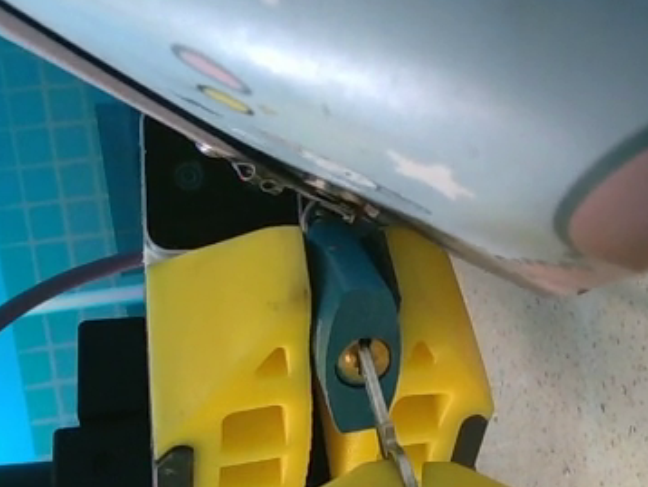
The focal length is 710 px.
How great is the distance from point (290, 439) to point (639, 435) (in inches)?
8.44

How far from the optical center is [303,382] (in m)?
0.111

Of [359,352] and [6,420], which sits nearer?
[359,352]

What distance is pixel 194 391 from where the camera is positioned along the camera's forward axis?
0.366 ft

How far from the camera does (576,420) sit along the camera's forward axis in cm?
34.2

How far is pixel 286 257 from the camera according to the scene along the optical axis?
0.111m

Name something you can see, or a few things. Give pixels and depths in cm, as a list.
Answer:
- key (393,451): 9.3 cm
- padlock (350,312): 10.1 cm

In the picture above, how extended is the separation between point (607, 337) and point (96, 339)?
0.215m

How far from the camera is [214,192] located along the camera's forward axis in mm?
197

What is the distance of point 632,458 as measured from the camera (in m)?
0.286

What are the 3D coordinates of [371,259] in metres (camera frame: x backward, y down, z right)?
(-0.111, 0.003, 0.008)

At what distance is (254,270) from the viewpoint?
0.114m

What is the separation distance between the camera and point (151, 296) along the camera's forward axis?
126 millimetres

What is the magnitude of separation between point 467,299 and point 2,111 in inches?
19.38

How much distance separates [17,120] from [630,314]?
24.92 inches

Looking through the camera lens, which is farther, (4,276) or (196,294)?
(4,276)

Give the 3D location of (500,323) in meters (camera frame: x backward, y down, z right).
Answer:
(-0.451, 0.052, 0.115)

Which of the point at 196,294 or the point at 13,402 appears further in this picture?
the point at 13,402
